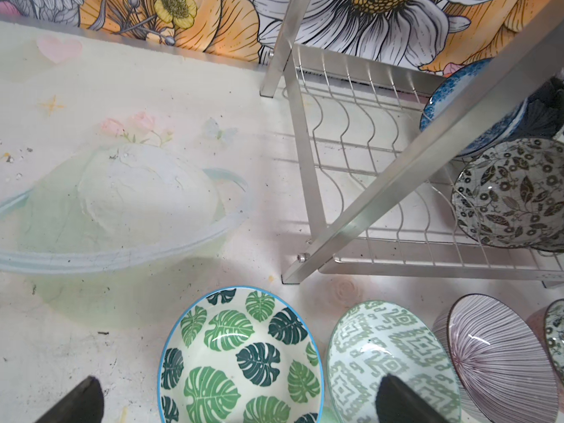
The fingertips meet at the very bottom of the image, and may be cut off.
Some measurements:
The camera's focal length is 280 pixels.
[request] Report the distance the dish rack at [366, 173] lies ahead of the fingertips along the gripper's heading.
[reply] 32.3 centimetres
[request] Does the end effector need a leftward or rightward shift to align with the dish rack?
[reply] Right
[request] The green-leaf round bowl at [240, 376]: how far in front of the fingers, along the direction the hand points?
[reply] 10.7 centimetres
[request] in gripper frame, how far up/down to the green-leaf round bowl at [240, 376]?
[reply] Down 12.6 centimetres
